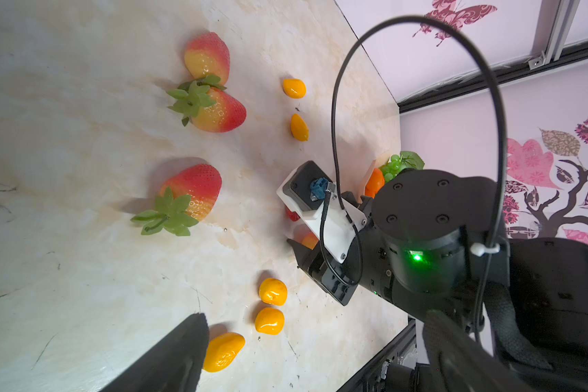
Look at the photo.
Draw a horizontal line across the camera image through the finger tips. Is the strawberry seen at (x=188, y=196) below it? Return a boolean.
False.
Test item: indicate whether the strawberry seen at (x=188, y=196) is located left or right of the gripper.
Left, as far as I can tell.
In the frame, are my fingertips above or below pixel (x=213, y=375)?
The fingertips appear above pixel (x=213, y=375) in the frame.
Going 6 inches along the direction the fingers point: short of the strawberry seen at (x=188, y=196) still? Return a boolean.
false
